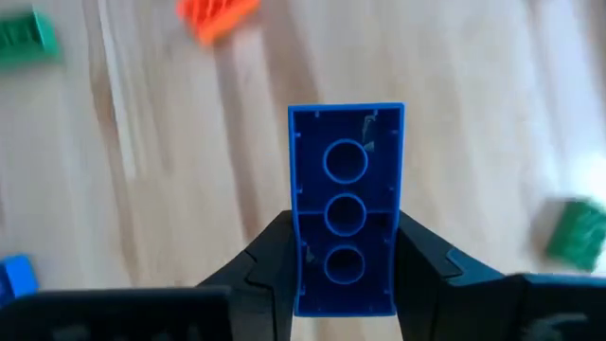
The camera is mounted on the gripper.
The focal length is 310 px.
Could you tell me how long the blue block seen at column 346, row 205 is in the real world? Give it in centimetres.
6.1
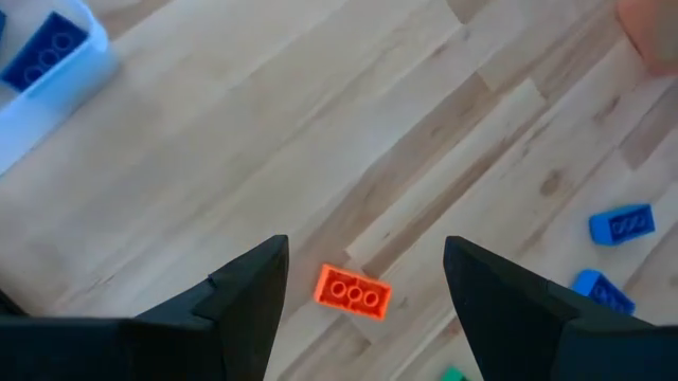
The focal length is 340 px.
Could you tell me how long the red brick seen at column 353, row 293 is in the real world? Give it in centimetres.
7.0
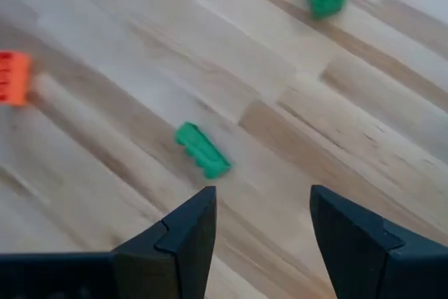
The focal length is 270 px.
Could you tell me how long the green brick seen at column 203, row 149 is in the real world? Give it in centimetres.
7.0
